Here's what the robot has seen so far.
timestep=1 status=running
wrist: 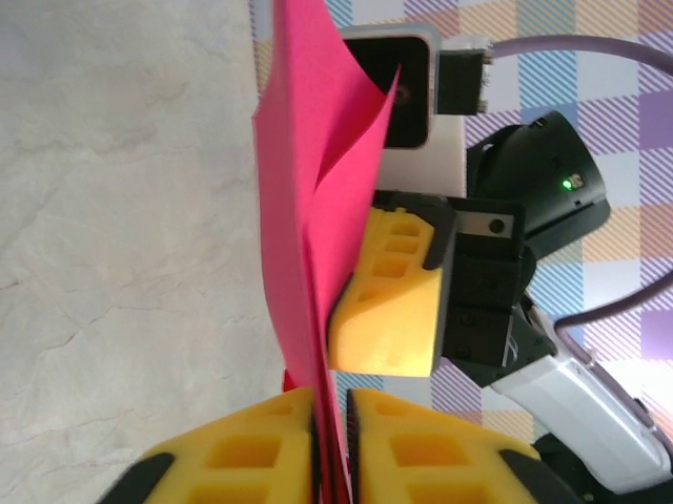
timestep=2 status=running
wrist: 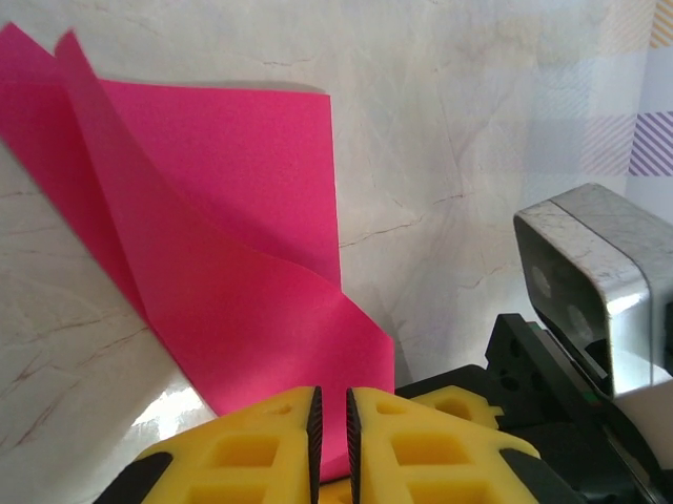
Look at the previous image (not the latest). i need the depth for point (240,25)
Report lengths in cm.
62.3 centimetres.
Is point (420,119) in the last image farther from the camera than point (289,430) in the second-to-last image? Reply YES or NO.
YES.
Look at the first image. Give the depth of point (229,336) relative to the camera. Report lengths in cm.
51.7 centimetres.
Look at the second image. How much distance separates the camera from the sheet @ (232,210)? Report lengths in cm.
10.2 centimetres.
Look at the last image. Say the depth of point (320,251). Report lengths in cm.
12.7 centimetres.
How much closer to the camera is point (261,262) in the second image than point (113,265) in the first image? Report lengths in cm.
21.2 centimetres.
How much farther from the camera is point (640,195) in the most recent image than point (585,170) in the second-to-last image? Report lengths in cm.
35.8 centimetres.
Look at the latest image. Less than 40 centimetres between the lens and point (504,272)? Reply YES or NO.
YES.
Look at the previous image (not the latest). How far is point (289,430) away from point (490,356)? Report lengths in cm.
12.3 centimetres.
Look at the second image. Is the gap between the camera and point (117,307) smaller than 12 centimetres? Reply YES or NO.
YES.
